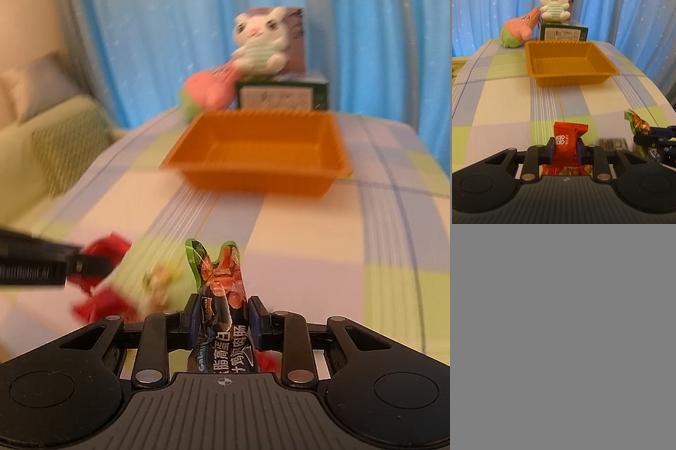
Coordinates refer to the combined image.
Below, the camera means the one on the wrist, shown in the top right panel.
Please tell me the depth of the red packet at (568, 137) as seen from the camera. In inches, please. roughly 5.7 in
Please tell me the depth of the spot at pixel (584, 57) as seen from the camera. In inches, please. roughly 19.1 in
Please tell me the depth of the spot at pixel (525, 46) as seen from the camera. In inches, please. roughly 14.5 in
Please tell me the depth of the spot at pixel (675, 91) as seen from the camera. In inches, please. roughly 36.7 in
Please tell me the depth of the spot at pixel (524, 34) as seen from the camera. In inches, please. roughly 17.2 in
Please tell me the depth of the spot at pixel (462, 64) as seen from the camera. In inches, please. roughly 30.2 in
